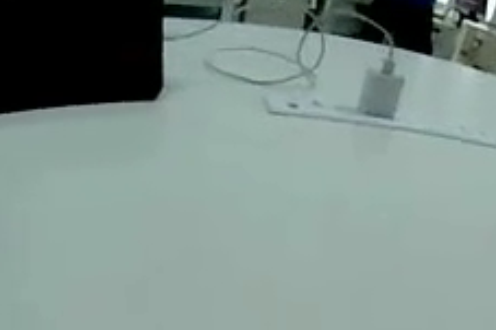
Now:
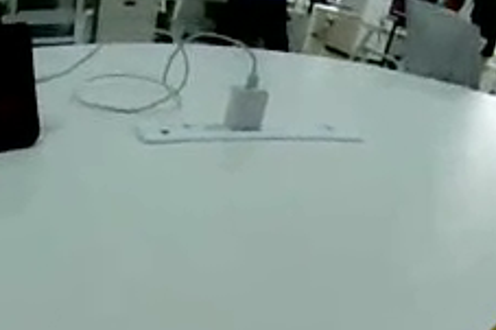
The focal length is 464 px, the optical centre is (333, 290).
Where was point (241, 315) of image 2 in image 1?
[334, 295]
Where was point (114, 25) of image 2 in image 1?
[262, 14]
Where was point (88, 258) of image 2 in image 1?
[183, 210]
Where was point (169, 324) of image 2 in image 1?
[252, 289]
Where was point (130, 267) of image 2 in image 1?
[225, 226]
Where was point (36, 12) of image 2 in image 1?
out of view
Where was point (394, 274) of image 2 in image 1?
out of view
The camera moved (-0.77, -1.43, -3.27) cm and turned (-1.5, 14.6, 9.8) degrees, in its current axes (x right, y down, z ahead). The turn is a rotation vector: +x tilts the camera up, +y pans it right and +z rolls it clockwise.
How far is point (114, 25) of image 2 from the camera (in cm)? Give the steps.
Same point in image 1: (262, 14)
Lens distortion: too large to triangulate
Depth: about 262.4 cm
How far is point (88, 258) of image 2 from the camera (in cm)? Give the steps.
Same point in image 1: (183, 210)
Lens distortion: too large to triangulate
Depth: about 29.0 cm
